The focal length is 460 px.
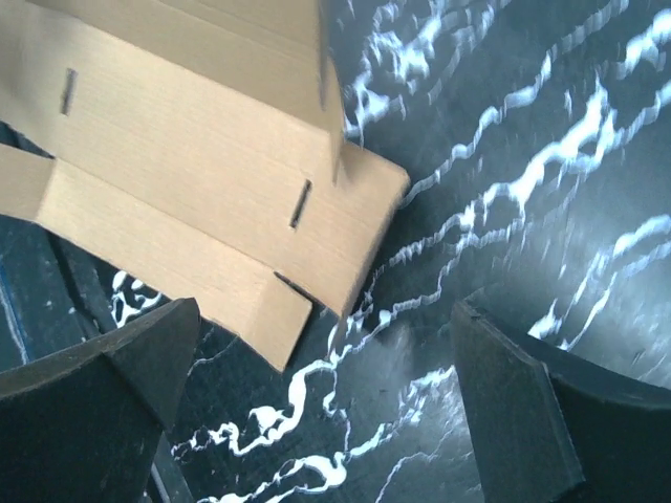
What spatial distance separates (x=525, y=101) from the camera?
228 mm

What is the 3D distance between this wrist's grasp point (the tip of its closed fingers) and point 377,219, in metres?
0.098

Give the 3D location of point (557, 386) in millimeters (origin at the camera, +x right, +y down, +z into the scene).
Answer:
(38, 23, 77)

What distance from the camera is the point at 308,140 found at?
0.258 m

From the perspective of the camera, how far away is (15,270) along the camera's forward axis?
1.320ft

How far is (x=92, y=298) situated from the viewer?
1.165 ft

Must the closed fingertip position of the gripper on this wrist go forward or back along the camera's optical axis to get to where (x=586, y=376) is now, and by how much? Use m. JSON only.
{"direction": "back", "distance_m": 0.069}

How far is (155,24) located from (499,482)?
27.2 centimetres

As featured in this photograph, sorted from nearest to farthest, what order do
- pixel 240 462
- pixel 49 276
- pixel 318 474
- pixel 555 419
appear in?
1. pixel 555 419
2. pixel 318 474
3. pixel 240 462
4. pixel 49 276

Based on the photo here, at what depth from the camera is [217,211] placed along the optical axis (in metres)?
0.282

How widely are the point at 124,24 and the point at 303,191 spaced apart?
145 mm

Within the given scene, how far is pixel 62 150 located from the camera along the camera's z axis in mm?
308

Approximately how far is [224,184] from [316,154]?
0.202 ft

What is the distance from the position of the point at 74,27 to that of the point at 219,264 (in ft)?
0.574

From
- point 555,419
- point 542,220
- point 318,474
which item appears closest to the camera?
point 555,419

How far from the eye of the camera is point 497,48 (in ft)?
0.777

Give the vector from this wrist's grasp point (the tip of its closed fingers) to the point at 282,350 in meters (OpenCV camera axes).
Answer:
(-0.026, 0.039, 0.116)

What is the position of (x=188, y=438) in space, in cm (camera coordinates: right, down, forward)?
(-9.6, 12.3, 29.7)

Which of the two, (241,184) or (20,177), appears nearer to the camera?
(241,184)

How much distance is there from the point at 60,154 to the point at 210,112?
0.118m

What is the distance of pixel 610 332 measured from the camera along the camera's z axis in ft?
0.658

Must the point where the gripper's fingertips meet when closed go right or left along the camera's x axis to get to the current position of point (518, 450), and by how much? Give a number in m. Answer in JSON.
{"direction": "right", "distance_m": 0.043}

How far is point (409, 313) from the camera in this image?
0.242 metres

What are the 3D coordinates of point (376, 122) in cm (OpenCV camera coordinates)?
(2.4, -7.5, 26.2)

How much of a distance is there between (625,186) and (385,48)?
149mm

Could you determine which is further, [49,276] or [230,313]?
[49,276]

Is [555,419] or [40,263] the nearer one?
[555,419]
